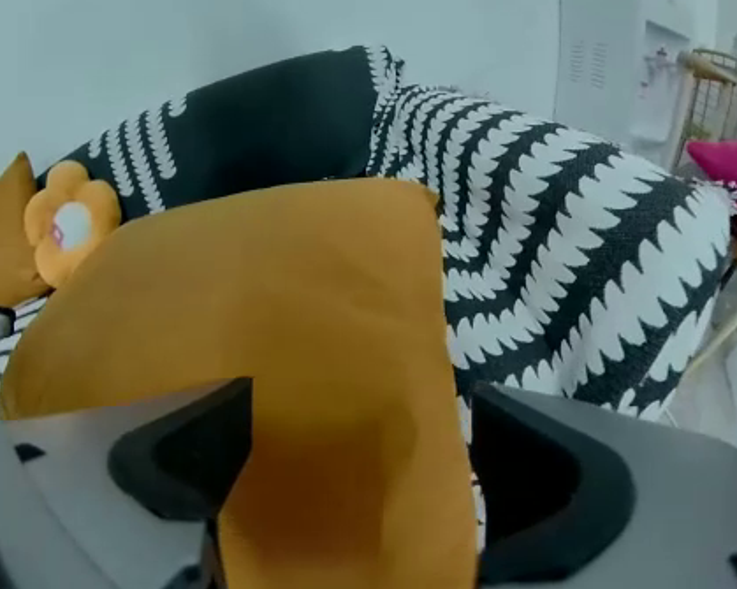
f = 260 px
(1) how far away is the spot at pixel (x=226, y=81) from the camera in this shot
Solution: 42.3 centimeters
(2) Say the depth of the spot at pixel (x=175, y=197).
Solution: 51.0 centimeters
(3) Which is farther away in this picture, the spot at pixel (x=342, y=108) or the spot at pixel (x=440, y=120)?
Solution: The spot at pixel (x=342, y=108)
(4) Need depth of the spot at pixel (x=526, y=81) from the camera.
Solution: 55.5 centimeters
